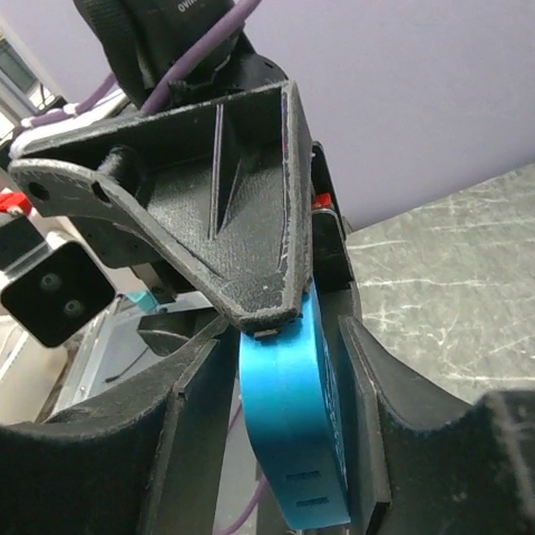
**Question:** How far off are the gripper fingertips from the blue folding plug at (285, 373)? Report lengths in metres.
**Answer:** 0.049 m

